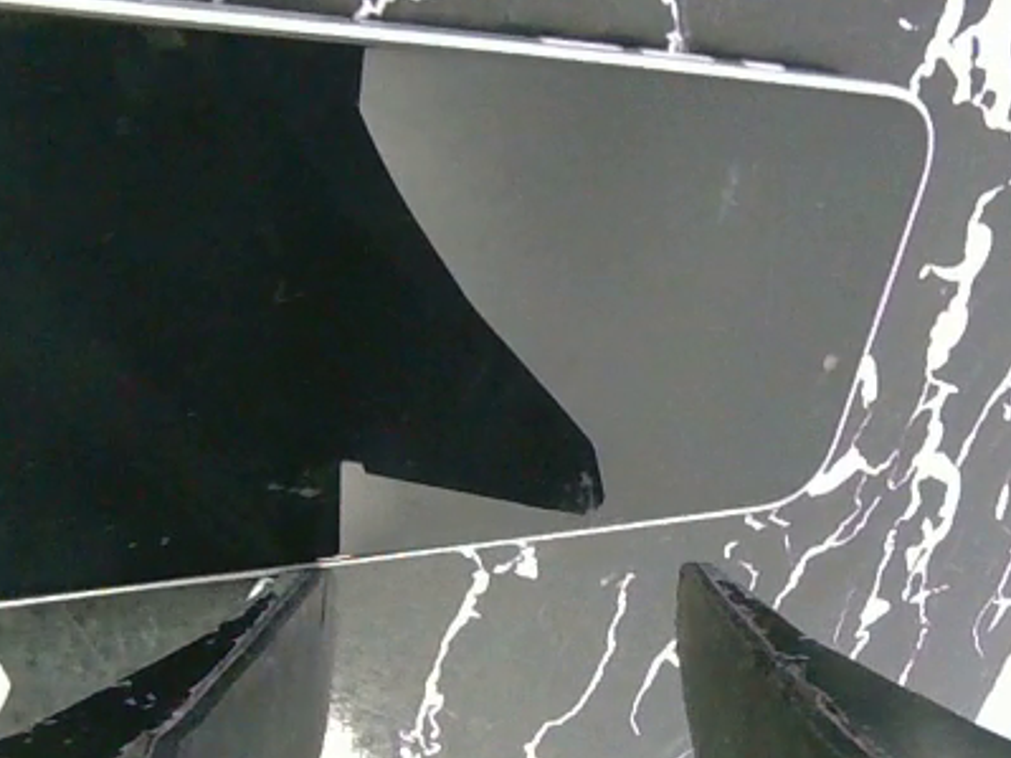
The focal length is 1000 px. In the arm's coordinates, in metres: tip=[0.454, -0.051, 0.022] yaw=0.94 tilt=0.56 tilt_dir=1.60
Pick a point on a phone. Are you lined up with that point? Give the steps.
Phone: pixel (183, 292)
Going straight down, the gripper lands at: (462, 531)
Gap right in the image: about -0.037 m
Gap up in the image: about 0.050 m
Image right, in the arm's axes = (cos(yaw), sin(yaw)) = (cos(0.94), sin(0.94)) = (0.590, 0.808)
Image up, in the arm's axes = (-sin(yaw), cos(yaw)) = (-0.808, 0.590)
Move = gap right * image right + gap up * image up = -0.037 * (0.590, 0.808) + 0.050 * (-0.808, 0.590) = (-0.062, 0.000) m
New position = tip + move = (0.454, -0.051) + (-0.062, 0.000) = (0.392, -0.051) m
Distance to move = sqrt((-0.062)^2 + 0.000^2) = 0.062 m
Lined up (within 0.02 m)? 0.062 >= 0.02, so no
